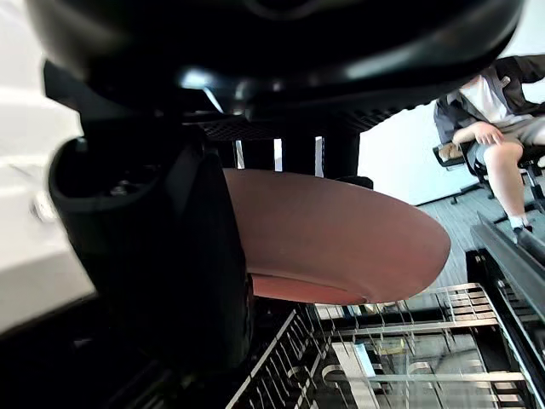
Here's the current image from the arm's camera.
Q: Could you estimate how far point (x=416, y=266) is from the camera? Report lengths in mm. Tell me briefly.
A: Estimated at 101 mm.
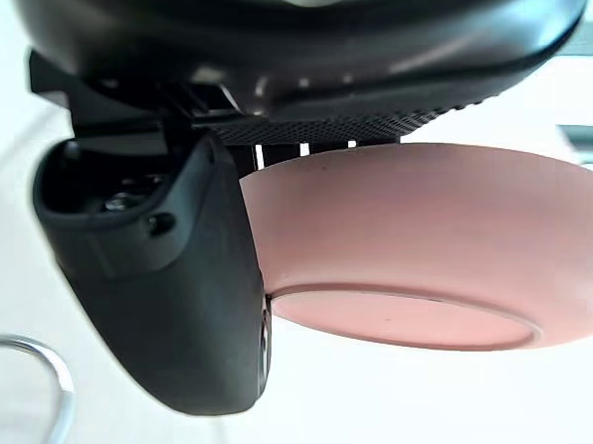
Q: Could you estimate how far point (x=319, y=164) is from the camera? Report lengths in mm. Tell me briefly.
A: Estimated at 85 mm.
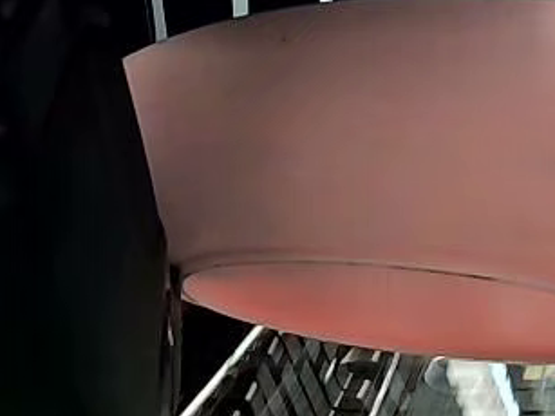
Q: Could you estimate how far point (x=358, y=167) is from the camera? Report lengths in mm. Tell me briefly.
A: Estimated at 84 mm.
